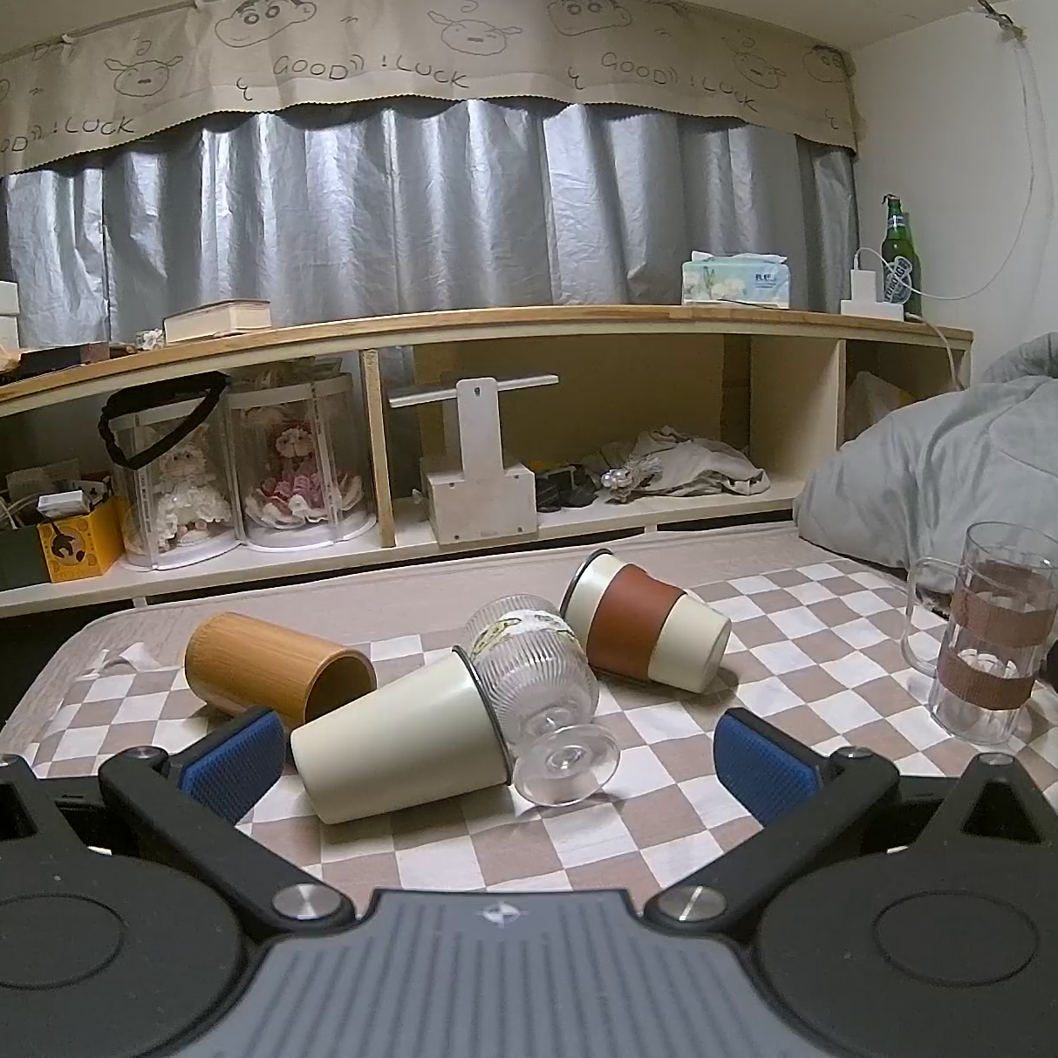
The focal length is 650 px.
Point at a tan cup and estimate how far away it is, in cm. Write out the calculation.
Position in the image: (415, 740)
Edges: (371, 693), (421, 802)
Apparent size = √((421 - 371)² + (802 - 693)²) = 120 px
Physical size ≈ 6.4 cm
Depth = focal length × physical size / apparent size = 650 × 6.4 / 120 = 34.7 cm
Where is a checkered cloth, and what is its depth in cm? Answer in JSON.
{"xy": [813, 658], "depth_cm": 45.5}
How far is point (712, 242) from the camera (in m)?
1.11
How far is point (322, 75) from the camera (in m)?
0.82
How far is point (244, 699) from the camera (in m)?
0.38
